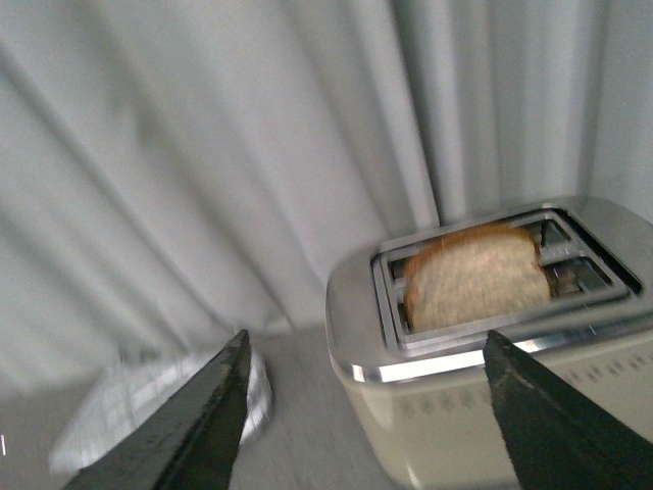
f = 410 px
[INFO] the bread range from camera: 0.27 metres.
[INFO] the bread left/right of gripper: Right.
